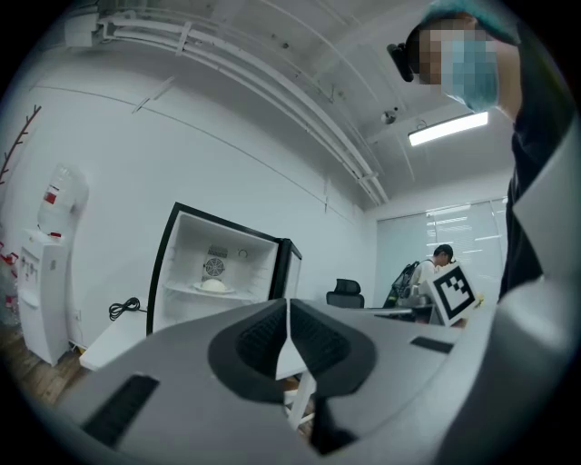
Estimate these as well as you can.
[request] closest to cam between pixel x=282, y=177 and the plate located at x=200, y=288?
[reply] plate located at x=200, y=288
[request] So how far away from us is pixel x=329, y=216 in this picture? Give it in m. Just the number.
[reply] 1.96
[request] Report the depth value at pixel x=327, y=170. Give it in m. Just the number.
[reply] 2.11
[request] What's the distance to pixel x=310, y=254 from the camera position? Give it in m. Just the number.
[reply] 1.63
